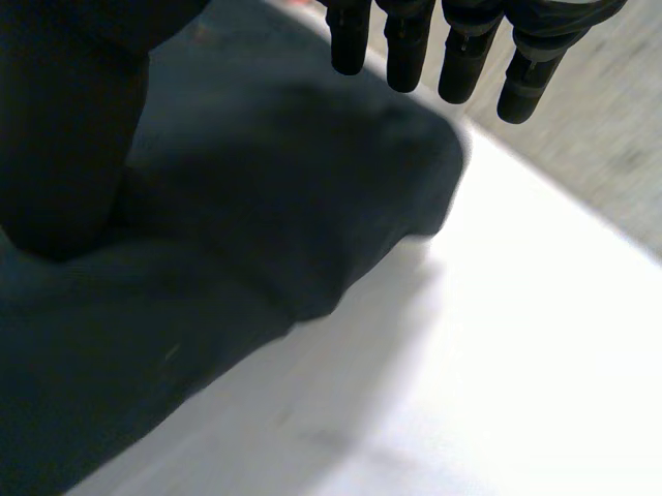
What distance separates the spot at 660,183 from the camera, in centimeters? The spot at 660,183 lies at roughly 46.2 cm from the camera.
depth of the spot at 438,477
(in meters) Looking through the camera, the spot at 438,477 is about 0.138 m away.
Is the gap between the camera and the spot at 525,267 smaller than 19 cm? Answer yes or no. no
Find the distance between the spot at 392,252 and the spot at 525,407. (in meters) The distance of the spot at 392,252 from the spot at 525,407 is about 0.099 m.
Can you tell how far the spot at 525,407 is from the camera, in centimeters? From the lens, the spot at 525,407 is about 18.3 cm away.
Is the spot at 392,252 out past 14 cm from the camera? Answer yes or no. yes
